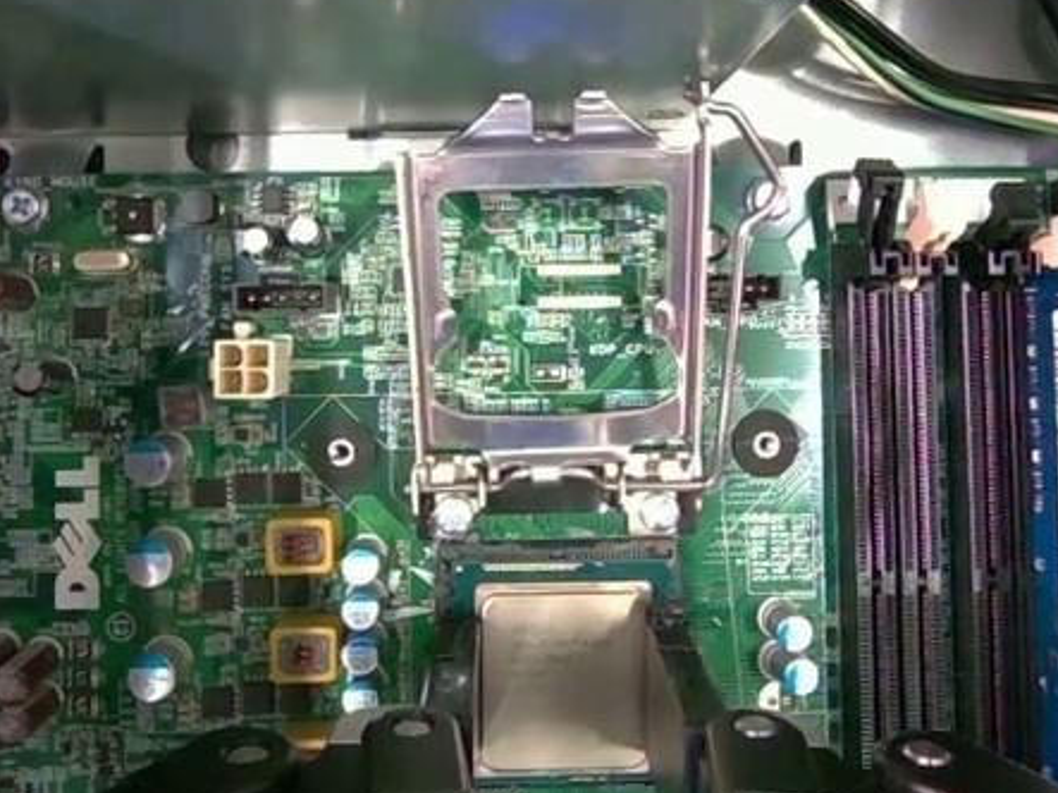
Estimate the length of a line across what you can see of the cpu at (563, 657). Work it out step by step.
True size ≈ 3.2 cm
Edges: (563, 584), (563, 775)
Size in the image = 775 - 584 = 191 px
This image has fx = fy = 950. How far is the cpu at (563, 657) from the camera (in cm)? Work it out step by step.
Distance from the camera = focal length × true size / size in the image = 950 × 3.2 / 191 = 15.9 cm
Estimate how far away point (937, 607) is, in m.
0.164
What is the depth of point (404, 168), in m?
0.145
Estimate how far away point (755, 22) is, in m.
0.115
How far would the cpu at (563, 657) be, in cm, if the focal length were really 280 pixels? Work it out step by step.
Distance from the camera = focal length × true size / size in the image = 280 × 3.2 / 191 = 4.7 cm
